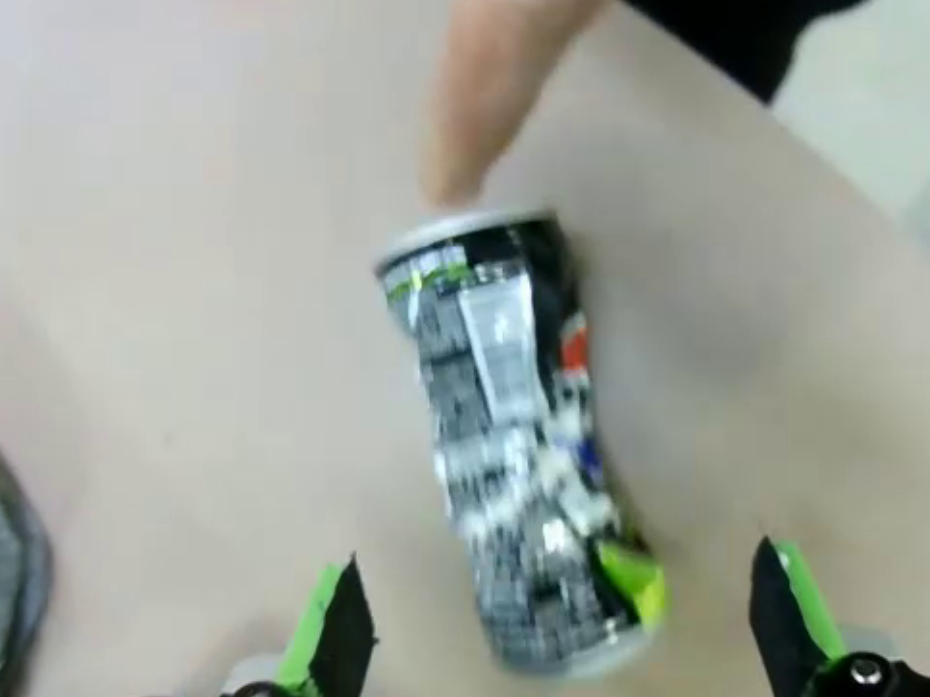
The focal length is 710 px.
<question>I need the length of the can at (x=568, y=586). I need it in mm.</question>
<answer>114mm.</answer>
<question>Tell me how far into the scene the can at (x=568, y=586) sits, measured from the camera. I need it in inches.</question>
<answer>Roughly 6.5in.</answer>
